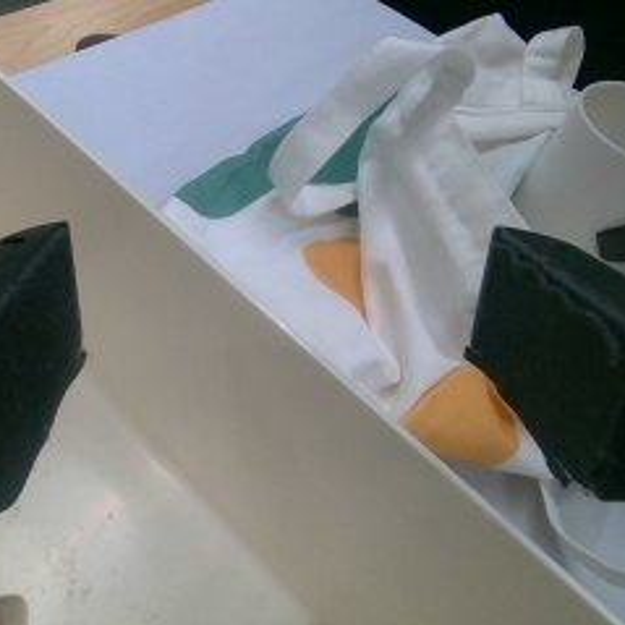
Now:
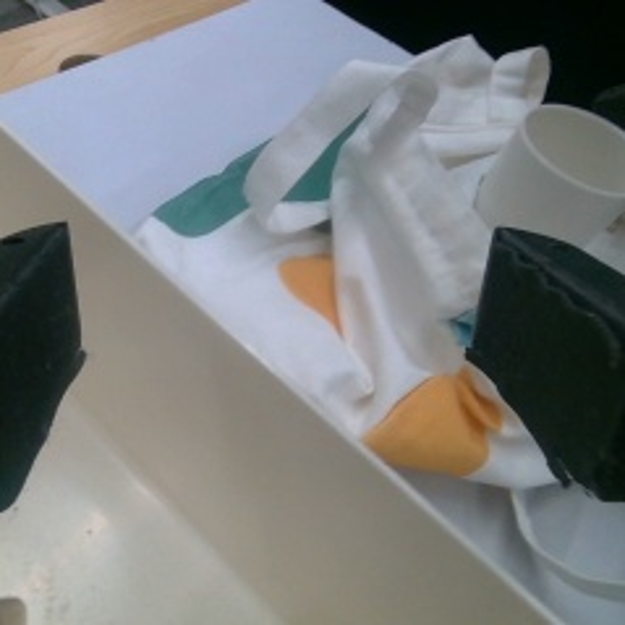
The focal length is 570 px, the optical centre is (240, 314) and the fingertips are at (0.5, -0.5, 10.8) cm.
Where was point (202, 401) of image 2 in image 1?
[230, 383]
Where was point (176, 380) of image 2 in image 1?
[203, 361]
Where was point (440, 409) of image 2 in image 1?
[469, 398]
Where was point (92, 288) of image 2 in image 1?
[111, 272]
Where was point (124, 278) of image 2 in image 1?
[150, 255]
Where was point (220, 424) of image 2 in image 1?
[249, 407]
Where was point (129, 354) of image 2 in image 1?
[151, 333]
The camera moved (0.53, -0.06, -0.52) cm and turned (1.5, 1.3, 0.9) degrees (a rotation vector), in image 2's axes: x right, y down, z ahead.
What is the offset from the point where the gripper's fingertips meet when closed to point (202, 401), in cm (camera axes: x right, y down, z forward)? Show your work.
Same point in image 1: (230, 383)
Lens distortion: small
Without the rotation = (230, 383) rotated by (-1.5, -1.3, -0.9) degrees = (218, 398)
Disparity in x = 218 - 202 = 16 px
Pixels from centre = 218 - 240 = -22 px
Depth = (focal length · move right - pixels from centre · move ahead) / disparity = (570 · 0.53 - (-22) · (-0.52)) / 16 = (302.1 - 11.44) / 16 = 290.66 / 16 = 18.2 cm
Right of the camera = (x - centre x) · depth / focal length = (202 - 240) · 18.2 / 570 = -1.2 cm
Down from the camera = (y - centre y) · depth / focal length = (401 - 314) · 18.2 / 570 = 2.8 cm
Offset = (right, down, depth) - fingertips = (-1.2, 2.8, 18.2) - (0.5, -0.5, 10.8) = (-1.7, 3.3, 7.4) cm
Would closing now pinch that exact spot? no
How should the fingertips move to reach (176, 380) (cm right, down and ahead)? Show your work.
Same point in image 1: (203, 361)
Lens distortion: small
Without the rotation = (203, 361) rotated by (-1.5, -1.3, -0.9) degrees = (191, 377)
Disparity in x = 191 - 176 = 15 px
Pixels from centre = 191 - 240 = -49 px
Depth = (focal length · move right - pixels from centre · move ahead) / disparity = (570 · 0.53 - (-49) · (-0.52)) / 15 = (302.1 - 25.48) / 15 = 276.62 / 15 = 18.4 cm
Right of the camera = (x - centre x) · depth / focal length = (176 - 240) · 18.4 / 570 = -2.1 cm
Down from the camera = (y - centre y) · depth / focal length = (380 - 314) · 18.4 / 570 = 2.1 cm
Offset = (right, down, depth) - fingertips = (-2.1, 2.1, 18.4) - (0.5, -0.5, 10.8) = (-2.6, 2.6, 7.6) cm
Would closing now pinch that exact spot? no
